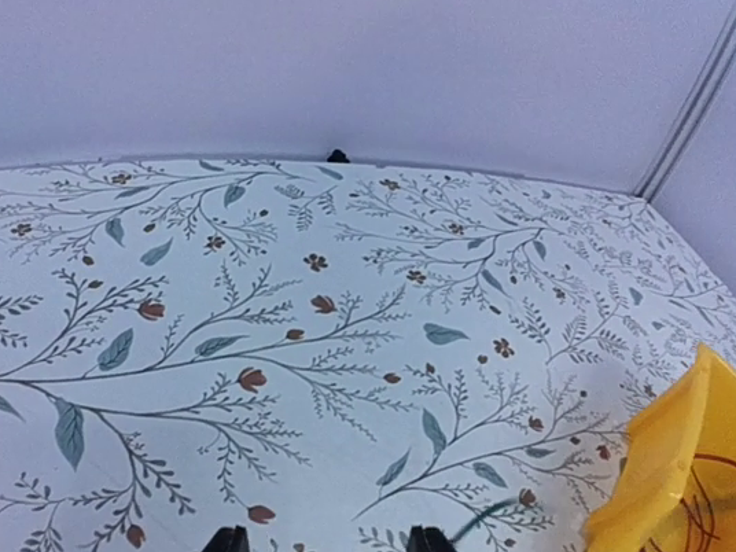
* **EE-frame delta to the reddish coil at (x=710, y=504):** 10.8 inches to the right; 5.6 inches down; 3.7 inches forward
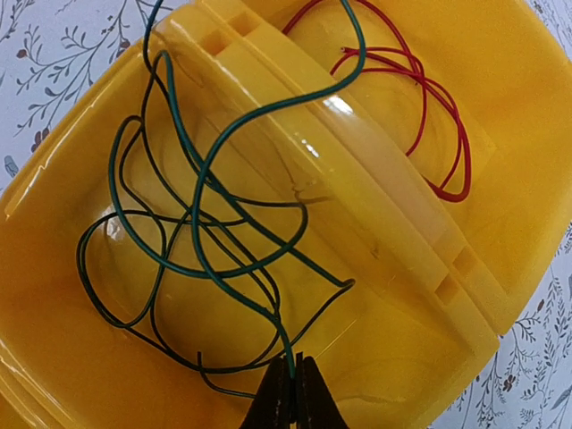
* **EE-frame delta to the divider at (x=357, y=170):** 0.6 inches to the right; 2.6 inches up; 0.2 inches forward
